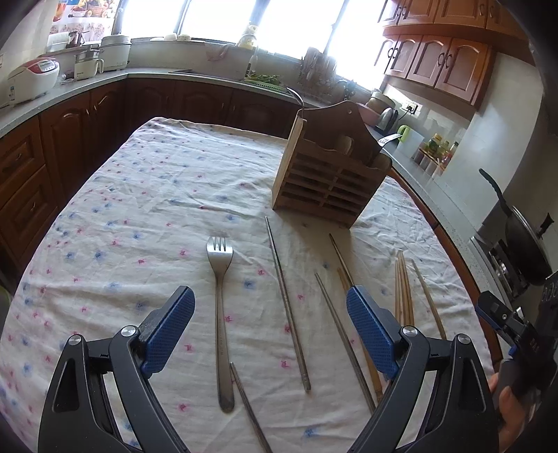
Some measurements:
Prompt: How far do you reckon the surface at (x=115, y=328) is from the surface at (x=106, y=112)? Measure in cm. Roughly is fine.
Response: 129 cm.

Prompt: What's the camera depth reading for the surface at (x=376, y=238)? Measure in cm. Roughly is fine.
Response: 36 cm.

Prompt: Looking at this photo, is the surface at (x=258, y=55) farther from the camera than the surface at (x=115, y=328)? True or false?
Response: True.

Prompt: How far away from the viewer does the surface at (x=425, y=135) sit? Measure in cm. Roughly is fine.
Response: 109 cm.

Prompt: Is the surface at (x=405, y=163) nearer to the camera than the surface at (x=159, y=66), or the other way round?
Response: The surface at (x=405, y=163).

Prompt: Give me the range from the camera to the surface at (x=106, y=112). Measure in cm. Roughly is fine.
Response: 83 cm.

